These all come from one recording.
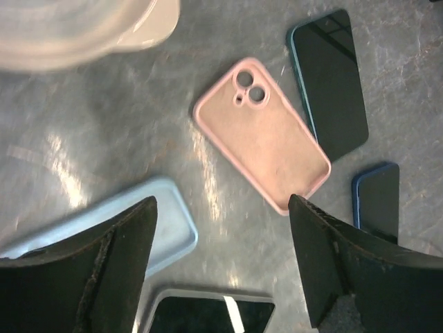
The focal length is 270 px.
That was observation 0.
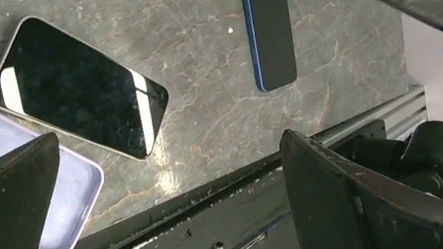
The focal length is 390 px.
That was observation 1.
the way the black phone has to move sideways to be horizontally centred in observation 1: right.
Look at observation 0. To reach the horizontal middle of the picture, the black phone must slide left.
